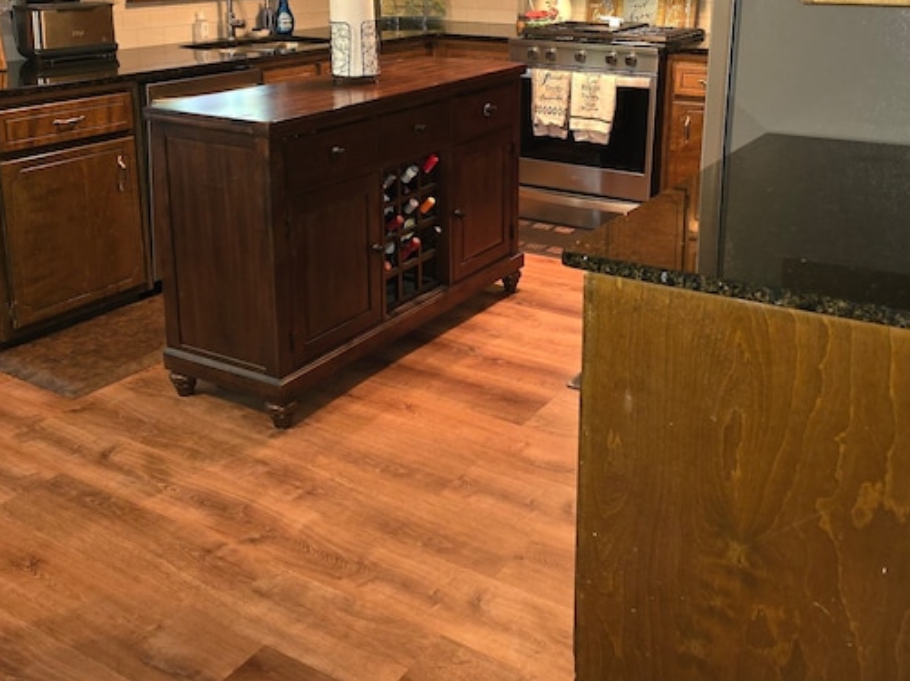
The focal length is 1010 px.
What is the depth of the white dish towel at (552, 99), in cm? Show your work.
Edge pixels: (551, 69), (551, 138)
Physical size ≈ 33.1 cm
Apparent size = 138 - 69 = 69 px
Distance from the camera = focal length · physical size / apparent size = 1010 · 33.1 / 69 = 484.5 cm
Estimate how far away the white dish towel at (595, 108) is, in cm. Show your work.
Edge pixels: (594, 72), (589, 143)
Physical size ≈ 33.6 cm
Apparent size = √((594 - 589)² + (143 - 72)²) = 71 px
Distance from the camera = focal length · physical size / apparent size = 1010 · 33.6 / 71 = 478.0 cm
